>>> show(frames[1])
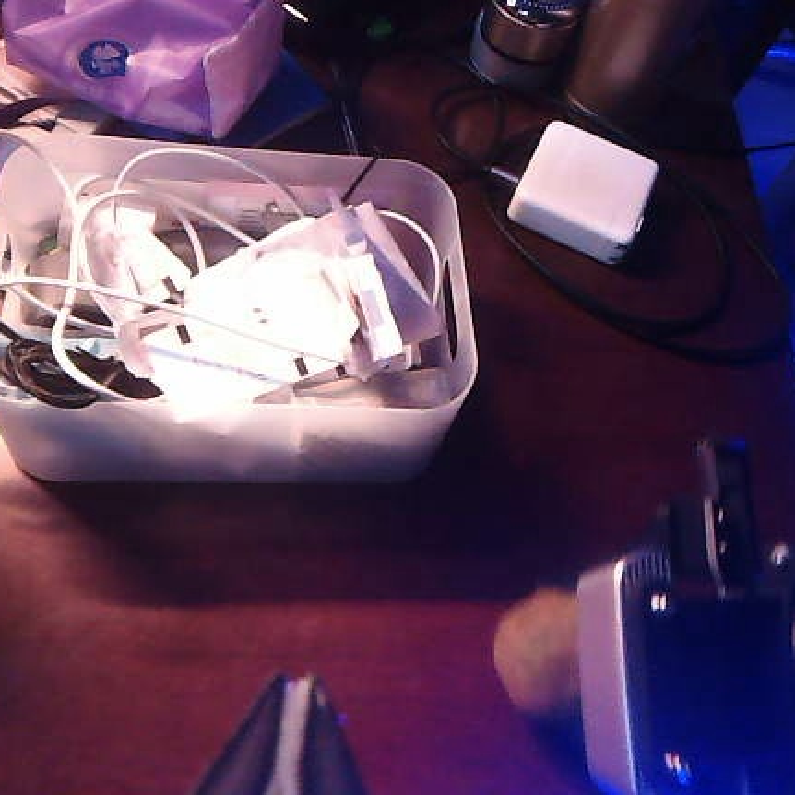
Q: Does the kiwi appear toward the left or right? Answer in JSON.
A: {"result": "right"}
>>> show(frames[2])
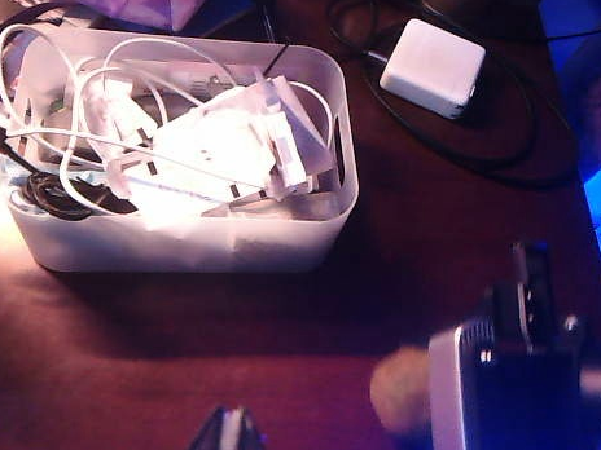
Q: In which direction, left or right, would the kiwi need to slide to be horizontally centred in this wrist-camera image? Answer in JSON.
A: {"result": "left"}
